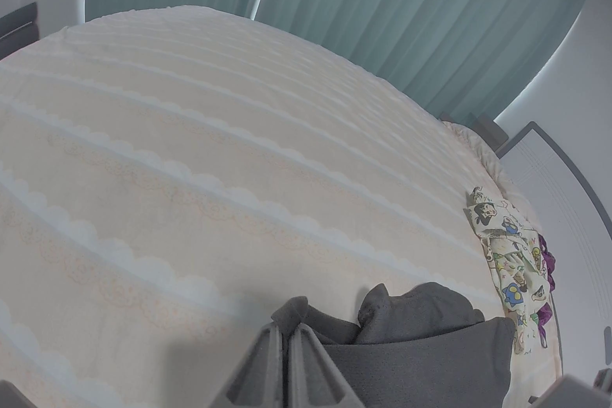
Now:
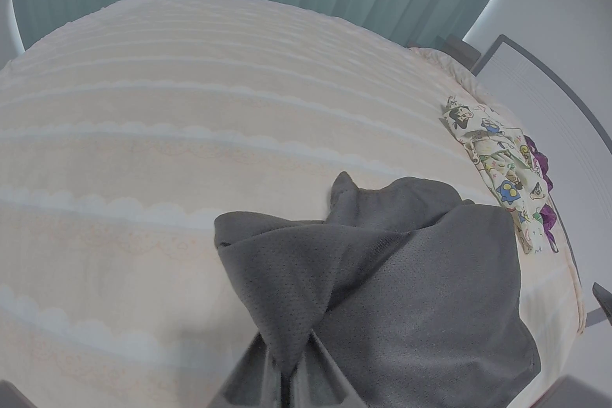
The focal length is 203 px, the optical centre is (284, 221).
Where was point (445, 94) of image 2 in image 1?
[471, 179]
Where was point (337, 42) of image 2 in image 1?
[382, 110]
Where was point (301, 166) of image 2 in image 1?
[338, 260]
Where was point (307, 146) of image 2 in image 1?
[347, 237]
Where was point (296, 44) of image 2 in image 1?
[346, 107]
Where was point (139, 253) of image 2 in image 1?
[164, 328]
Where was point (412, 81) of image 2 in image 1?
[444, 164]
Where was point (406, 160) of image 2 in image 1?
[430, 260]
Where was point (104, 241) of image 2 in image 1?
[126, 301]
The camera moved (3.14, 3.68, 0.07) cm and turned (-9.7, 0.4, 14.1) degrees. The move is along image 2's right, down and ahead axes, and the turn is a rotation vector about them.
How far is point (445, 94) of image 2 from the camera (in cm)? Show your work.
Same point in image 1: (471, 179)
Lens distortion: too large to triangulate
Depth ≈ 45.1 cm
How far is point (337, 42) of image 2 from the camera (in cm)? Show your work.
Same point in image 1: (382, 110)
Lens distortion: too large to triangulate
Depth ≈ 39.2 cm
